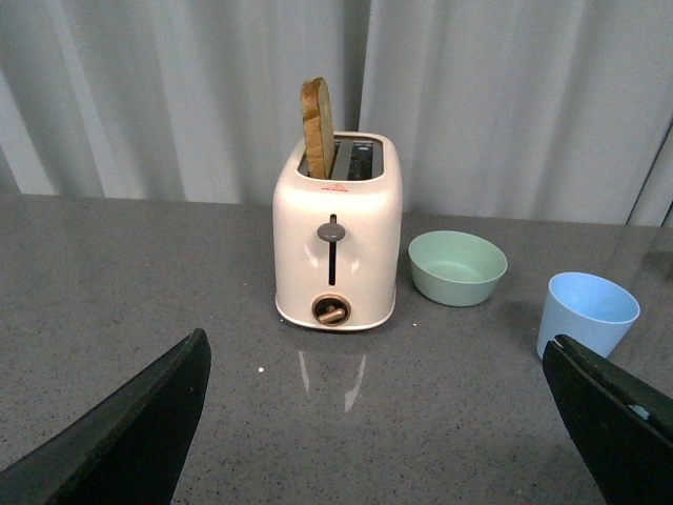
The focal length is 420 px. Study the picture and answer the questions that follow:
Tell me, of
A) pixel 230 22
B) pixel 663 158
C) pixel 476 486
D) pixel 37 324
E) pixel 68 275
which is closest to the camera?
pixel 476 486

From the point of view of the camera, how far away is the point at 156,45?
60.7 cm

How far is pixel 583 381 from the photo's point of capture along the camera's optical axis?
8.6 cm

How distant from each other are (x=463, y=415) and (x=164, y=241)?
485 millimetres

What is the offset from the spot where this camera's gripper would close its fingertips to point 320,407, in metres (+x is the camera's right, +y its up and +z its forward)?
(-0.023, -0.112, 0.272)

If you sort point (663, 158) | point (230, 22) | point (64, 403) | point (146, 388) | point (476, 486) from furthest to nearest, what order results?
point (663, 158) > point (230, 22) > point (64, 403) > point (476, 486) > point (146, 388)

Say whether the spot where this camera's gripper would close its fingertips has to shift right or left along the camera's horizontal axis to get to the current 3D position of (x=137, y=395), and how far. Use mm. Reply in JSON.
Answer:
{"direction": "left", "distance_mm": 45}

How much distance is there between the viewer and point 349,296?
1.360 ft

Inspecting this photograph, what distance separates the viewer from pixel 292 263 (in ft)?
1.333

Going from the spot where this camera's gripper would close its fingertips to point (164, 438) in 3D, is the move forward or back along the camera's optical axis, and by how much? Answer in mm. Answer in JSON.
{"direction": "back", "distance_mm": 22}

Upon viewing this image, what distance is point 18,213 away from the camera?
28.08 inches

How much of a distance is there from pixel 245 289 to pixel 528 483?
358mm

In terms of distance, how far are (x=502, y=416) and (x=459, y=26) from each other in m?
0.496

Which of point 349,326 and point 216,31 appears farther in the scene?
point 216,31

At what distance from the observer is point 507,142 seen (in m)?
0.648

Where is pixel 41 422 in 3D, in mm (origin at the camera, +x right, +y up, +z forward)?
(-253, -141, 357)

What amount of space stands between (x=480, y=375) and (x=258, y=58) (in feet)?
1.721

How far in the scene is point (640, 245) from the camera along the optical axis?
644mm

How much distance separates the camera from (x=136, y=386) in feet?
0.253

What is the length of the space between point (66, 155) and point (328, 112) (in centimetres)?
53.9

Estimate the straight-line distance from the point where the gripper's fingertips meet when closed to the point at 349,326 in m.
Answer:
0.337

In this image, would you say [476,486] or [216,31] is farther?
[216,31]

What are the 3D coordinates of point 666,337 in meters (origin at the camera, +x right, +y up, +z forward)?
(0.368, -0.088, 0.463)

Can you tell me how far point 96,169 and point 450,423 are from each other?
709mm

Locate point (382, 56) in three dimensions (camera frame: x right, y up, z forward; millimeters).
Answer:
(66, 287, 592)

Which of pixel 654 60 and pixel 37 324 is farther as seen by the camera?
pixel 654 60

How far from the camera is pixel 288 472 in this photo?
32.2 centimetres
